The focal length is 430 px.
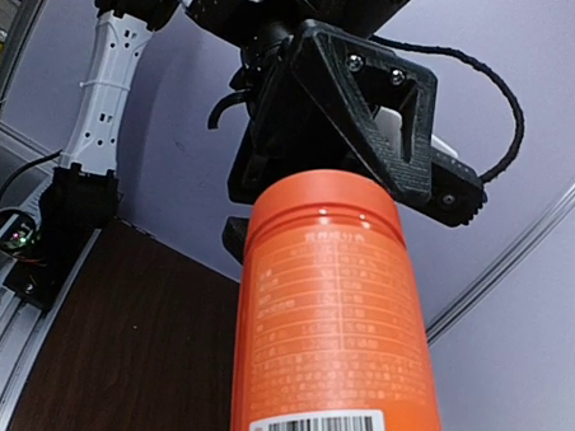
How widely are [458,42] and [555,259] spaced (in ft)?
1.569

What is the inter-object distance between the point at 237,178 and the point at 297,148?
1.77 inches

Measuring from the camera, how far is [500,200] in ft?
2.597

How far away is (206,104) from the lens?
67.2 centimetres

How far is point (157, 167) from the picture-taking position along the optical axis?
0.717 metres

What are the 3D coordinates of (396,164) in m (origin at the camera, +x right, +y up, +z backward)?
(0.037, 0.018, -0.144)

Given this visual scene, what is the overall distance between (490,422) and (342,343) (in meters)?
0.789

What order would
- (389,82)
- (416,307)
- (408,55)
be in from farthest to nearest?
1. (408,55)
2. (389,82)
3. (416,307)

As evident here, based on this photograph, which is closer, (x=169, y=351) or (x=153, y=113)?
(x=169, y=351)

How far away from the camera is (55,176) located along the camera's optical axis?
463 millimetres

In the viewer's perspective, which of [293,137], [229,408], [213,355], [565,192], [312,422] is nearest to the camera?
[312,422]

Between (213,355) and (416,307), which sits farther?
(213,355)

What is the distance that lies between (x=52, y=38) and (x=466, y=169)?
0.657 metres

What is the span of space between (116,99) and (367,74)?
0.393 m

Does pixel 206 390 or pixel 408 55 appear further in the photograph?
pixel 408 55

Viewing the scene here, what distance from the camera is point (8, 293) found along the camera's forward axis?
444mm

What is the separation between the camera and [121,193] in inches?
28.93

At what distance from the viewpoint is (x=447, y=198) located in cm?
24.4

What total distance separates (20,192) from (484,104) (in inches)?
30.76

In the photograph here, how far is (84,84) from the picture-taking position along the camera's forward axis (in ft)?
1.526

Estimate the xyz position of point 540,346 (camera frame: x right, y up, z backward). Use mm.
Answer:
(472, -243, -687)

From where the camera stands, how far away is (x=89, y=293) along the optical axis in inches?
21.09

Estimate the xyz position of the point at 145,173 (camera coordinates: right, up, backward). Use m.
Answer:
(-0.245, 0.074, -0.719)
